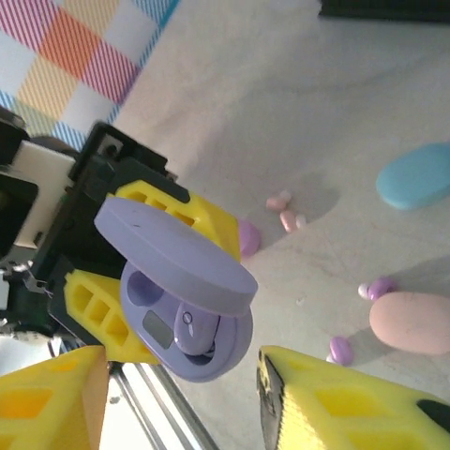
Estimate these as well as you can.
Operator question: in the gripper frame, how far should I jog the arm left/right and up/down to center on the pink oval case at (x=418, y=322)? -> Right 6.5 inches, down 3.8 inches
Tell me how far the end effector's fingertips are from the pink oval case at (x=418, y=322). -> About 9.1 inches
